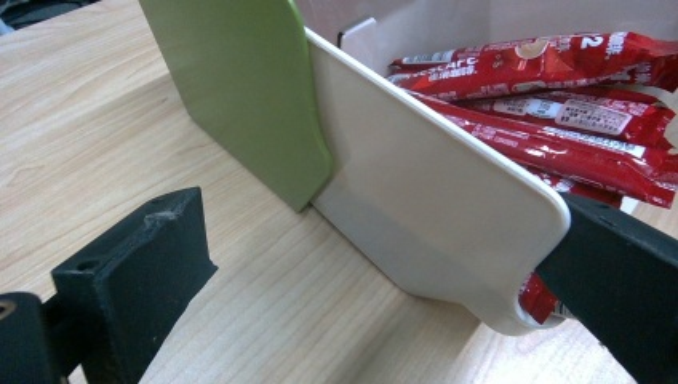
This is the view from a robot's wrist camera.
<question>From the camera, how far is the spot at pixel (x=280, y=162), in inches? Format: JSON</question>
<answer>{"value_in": 6.9}</answer>
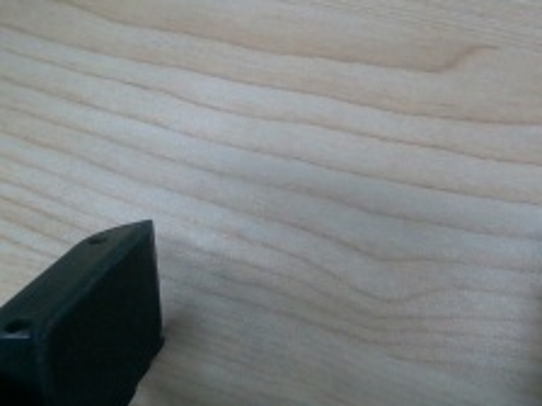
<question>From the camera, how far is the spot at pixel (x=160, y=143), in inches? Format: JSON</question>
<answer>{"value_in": 4.9}</answer>
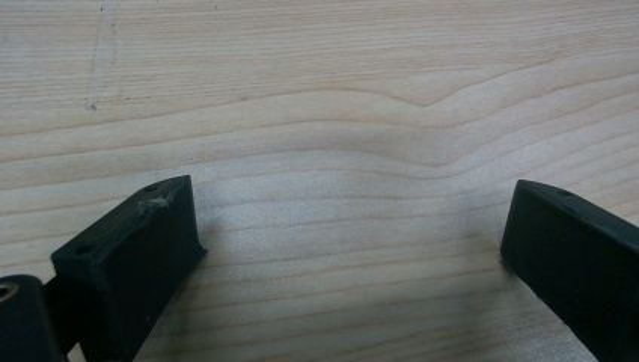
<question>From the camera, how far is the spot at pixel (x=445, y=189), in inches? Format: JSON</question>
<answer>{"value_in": 4.2}</answer>
